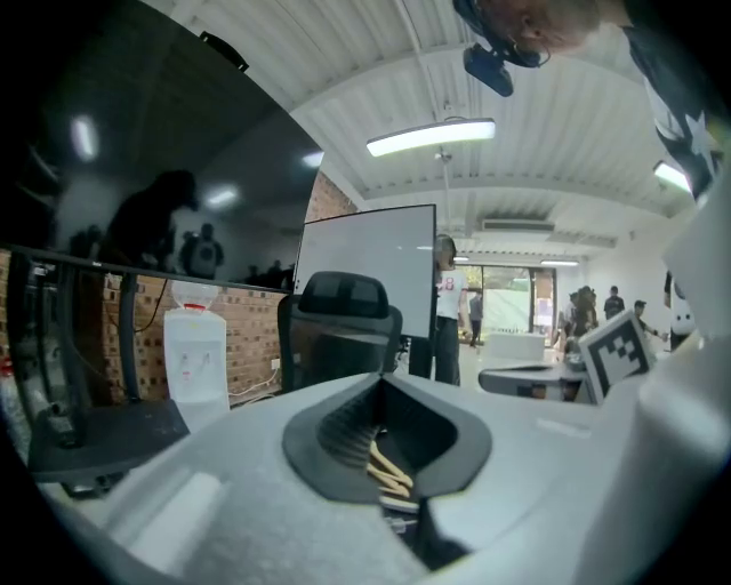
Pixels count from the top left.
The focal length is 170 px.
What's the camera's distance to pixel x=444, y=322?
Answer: It's 118.8 cm away.
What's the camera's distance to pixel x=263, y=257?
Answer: It's 50.1 cm away.
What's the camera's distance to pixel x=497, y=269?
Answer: It's 449.0 cm away.
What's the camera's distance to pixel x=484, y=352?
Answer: It's 347.1 cm away.
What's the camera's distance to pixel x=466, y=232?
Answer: It's 308.1 cm away.
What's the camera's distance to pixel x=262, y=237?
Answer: It's 48.6 cm away.
